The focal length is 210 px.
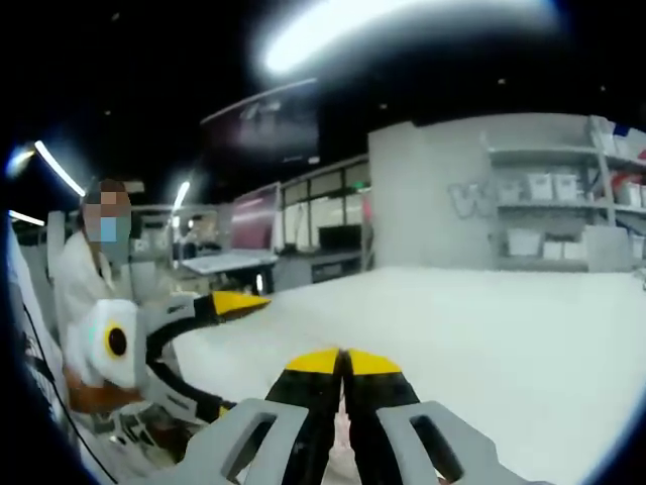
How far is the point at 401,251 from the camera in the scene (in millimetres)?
2804

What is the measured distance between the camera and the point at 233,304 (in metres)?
0.153

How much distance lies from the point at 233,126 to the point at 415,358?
0.924 meters

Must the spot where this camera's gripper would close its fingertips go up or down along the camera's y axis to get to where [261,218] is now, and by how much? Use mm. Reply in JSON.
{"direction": "up", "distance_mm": 163}

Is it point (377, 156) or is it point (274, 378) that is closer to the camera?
point (274, 378)

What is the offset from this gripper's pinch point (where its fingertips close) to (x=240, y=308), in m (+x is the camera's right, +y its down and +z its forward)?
(-0.088, -0.009, 0.026)

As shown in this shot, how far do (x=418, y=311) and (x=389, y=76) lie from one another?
8.253ft

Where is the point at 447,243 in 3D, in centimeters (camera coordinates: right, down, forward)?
(141.2, -9.2, 247.2)

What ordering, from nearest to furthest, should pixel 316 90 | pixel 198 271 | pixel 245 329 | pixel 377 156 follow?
1. pixel 245 329
2. pixel 198 271
3. pixel 316 90
4. pixel 377 156

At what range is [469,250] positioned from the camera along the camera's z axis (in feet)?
7.574

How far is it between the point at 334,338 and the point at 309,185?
4.428m

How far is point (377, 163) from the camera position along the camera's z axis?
2889mm

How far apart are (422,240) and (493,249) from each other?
3.134 feet

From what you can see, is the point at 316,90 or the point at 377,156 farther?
the point at 377,156

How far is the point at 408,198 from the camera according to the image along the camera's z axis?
271.3cm

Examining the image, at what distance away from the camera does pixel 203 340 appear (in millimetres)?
328

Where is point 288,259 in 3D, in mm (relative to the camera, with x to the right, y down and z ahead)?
(-578, 106, 2473)

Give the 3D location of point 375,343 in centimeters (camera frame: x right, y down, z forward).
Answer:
(6.9, 16.4, 34.9)

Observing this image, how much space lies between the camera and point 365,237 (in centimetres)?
290.6

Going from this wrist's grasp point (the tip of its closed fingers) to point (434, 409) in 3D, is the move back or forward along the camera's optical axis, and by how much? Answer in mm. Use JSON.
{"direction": "back", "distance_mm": 75}

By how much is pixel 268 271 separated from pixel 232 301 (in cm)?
71.0

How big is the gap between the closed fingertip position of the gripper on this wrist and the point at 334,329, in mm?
307

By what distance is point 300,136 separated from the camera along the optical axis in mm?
612

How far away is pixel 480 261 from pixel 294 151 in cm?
254.6

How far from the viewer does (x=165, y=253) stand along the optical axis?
3.617 meters

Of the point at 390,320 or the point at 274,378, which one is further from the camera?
the point at 390,320

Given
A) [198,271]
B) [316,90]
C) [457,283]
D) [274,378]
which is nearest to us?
[274,378]
